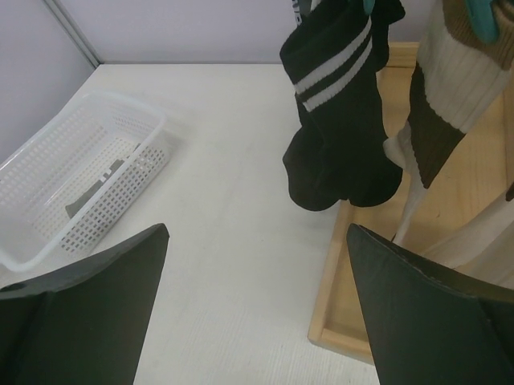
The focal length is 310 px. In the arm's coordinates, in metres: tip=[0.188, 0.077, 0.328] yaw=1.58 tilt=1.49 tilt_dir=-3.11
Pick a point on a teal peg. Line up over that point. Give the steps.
Teal peg: at (484, 20)
Where the gripper would land: (310, 343)
Gap right in the image ~ 0.117 m
Gap up in the image ~ 0.080 m
Image right, in the arm's axes = (cos(yaw), sin(yaw)) = (cos(1.58), sin(1.58)) = (-0.009, 1.000)
Image up, in the arm's axes = (-sin(yaw), cos(yaw)) = (-1.000, -0.009)
Move = gap right * image right + gap up * image up = 0.117 * (-0.009, 1.000) + 0.080 * (-1.000, -0.009) = (-0.081, 0.116) m
New position = tip + move = (0.188, 0.077) + (-0.081, 0.116) = (0.107, 0.193) m
Length of the move = sqrt((-0.081)**2 + 0.116**2) = 0.141 m
Lined up before moving (within 0.02 m)? 0.141 >= 0.02, so no
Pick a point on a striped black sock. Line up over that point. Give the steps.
Striped black sock: at (337, 136)
Where the gripper would land: (310, 343)
Gap right in the image ~ 0.054 m
Gap up in the image ~ 0.126 m
Image right, in the arm's axes = (cos(yaw), sin(yaw)) = (cos(1.58), sin(1.58)) = (-0.009, 1.000)
Image up, in the arm's axes = (-sin(yaw), cos(yaw)) = (-1.000, -0.009)
Move = gap right * image right + gap up * image up = 0.054 * (-0.009, 1.000) + 0.126 * (-1.000, -0.009) = (-0.126, 0.053) m
New position = tip + move = (0.188, 0.077) + (-0.126, 0.053) = (0.062, 0.130) m
Length of the move = sqrt((-0.126)**2 + 0.053**2) = 0.137 m
Lined up before moving (within 0.02 m)? 0.137 >= 0.02, so no
